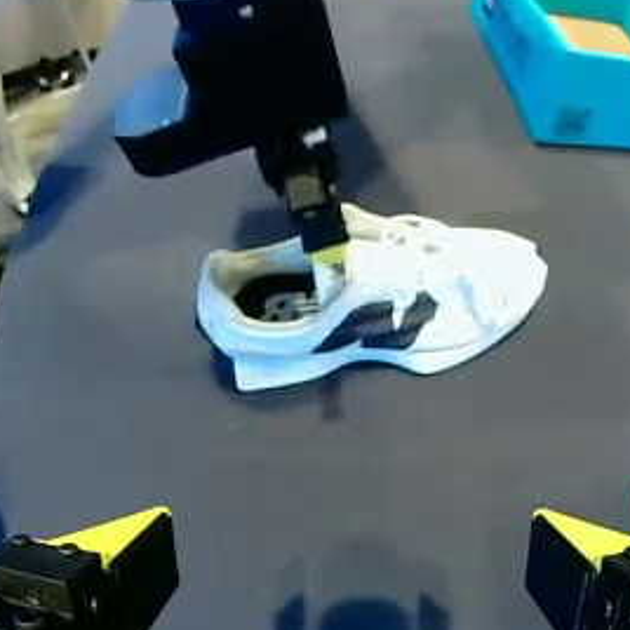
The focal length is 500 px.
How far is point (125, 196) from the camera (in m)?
0.519
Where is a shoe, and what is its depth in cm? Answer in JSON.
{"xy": [433, 295], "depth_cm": 37.2}
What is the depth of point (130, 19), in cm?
73.4
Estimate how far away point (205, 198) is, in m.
0.510
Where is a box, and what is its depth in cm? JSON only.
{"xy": [607, 64], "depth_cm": 42.0}
